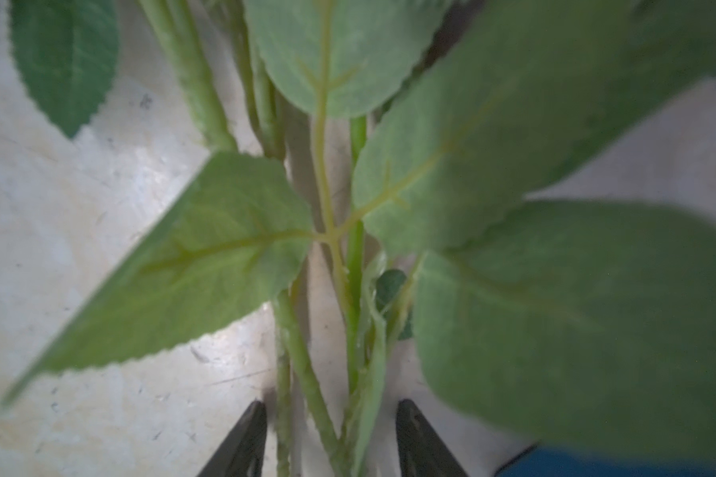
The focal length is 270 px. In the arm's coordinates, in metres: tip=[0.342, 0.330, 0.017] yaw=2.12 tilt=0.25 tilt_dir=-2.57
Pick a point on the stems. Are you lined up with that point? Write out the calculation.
Stems: at (307, 383)
Spot straight below the gripper: (335, 398)
Error right in the image ≈ -0.008 m
Error up in the image ≈ 0.013 m
Image right, in the arm's axes = (cos(yaw), sin(yaw)) = (cos(2.12), sin(2.12)) = (-0.522, 0.853)
Image up, in the arm's axes = (-sin(yaw), cos(yaw)) = (-0.853, -0.522)
Move = error right × image right + error up × image up = -0.008 × (-0.522, 0.853) + 0.013 × (-0.853, -0.522) = (-0.007, -0.014) m
Goal = tip + move = (0.342, 0.330) + (-0.007, -0.014) = (0.335, 0.316) m
Distance to move = √((-0.007)² + (-0.014)²) = 0.016 m
Lined up (within 0.02 m)? 0.016 < 0.02, so yes
